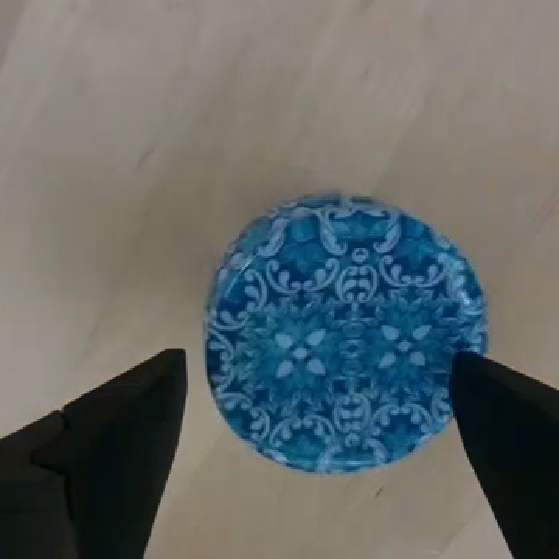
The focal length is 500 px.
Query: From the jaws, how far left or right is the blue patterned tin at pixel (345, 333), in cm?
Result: right: 0.6 cm
